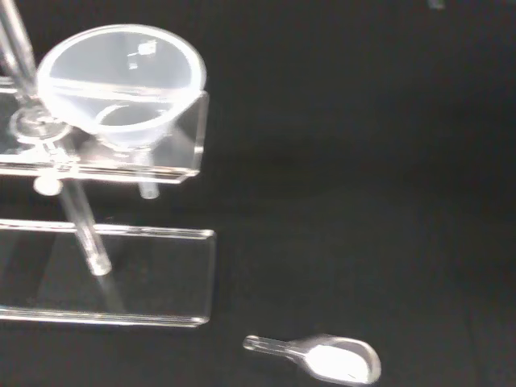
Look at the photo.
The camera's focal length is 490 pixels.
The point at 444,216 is 0.0cm above the tabletop.
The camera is 39.8cm above the tabletop.
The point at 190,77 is 22.2cm above the tabletop.
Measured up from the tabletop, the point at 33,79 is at 21.1cm.
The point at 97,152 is 18.1cm above the tabletop.
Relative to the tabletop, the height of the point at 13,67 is 22.1cm.
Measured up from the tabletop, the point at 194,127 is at 18.5cm.
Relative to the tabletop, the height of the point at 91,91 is 20.2cm.
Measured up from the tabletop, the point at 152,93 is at 19.9cm.
